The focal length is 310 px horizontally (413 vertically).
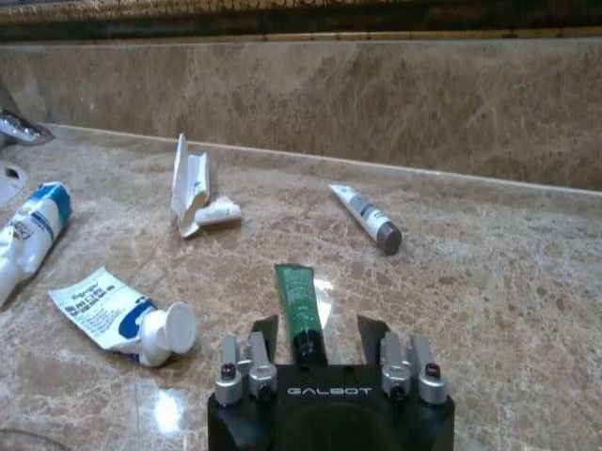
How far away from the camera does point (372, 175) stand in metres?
0.413

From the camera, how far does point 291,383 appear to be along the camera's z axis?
127 mm

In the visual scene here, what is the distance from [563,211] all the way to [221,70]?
46.3 centimetres

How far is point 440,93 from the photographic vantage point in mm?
368

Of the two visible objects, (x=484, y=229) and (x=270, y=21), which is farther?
(x=270, y=21)

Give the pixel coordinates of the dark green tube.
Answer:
[298,303]

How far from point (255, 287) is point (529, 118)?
0.334m

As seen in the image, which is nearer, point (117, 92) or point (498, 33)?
point (498, 33)

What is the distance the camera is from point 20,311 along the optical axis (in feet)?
0.937

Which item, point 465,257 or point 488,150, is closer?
point 465,257

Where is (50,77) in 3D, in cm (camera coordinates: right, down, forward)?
(-52.1, -23.8, 62.6)

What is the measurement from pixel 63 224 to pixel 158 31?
0.266 metres

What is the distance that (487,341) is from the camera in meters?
0.226

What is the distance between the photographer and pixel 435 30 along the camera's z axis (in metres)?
0.347

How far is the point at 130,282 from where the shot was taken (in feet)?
0.991

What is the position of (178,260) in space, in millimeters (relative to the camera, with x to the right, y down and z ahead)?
(-131, 23, 320)

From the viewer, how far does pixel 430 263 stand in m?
0.289

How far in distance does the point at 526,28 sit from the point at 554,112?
7.6 centimetres
